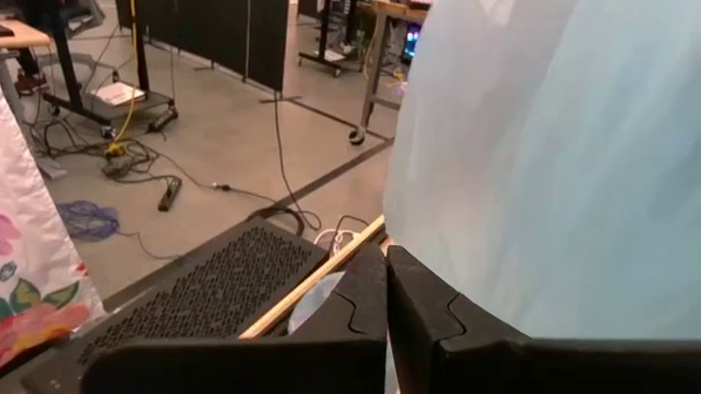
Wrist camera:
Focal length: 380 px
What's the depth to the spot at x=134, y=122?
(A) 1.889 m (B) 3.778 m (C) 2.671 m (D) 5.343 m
C
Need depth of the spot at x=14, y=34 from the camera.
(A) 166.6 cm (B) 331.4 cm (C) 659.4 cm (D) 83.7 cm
A
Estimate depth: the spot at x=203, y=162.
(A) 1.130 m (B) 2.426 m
B
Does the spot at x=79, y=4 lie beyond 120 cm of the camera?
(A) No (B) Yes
B
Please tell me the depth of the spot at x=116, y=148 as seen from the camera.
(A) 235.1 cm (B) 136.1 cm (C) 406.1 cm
A
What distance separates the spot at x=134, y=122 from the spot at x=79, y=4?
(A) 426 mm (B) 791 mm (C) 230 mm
B
